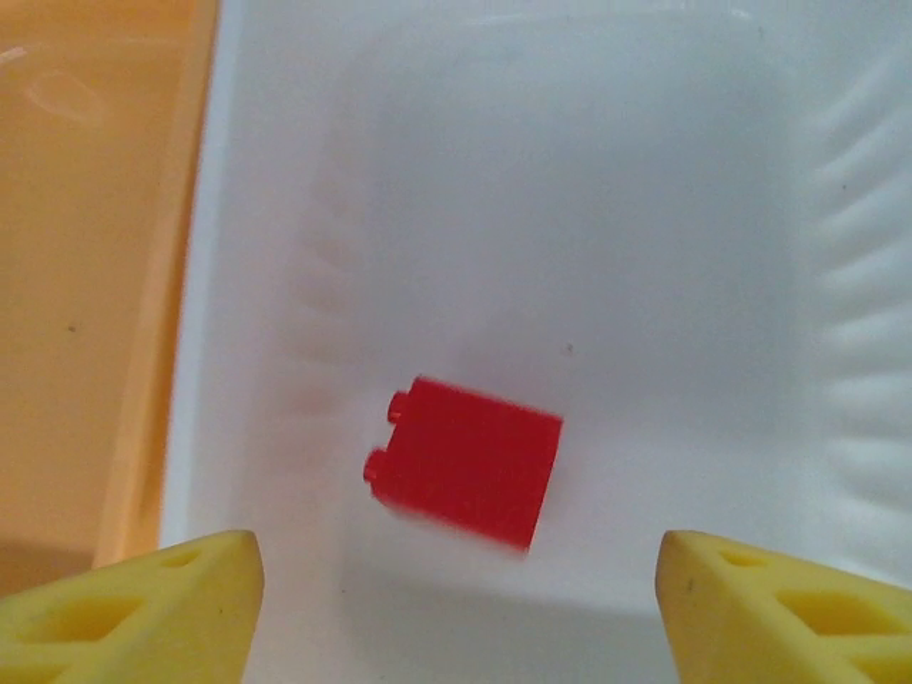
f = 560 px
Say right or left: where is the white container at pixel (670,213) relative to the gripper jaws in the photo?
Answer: right
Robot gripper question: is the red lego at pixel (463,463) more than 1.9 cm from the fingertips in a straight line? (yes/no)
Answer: Yes
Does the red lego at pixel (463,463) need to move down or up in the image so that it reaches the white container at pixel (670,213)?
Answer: up
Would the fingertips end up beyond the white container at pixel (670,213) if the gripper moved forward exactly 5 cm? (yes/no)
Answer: No
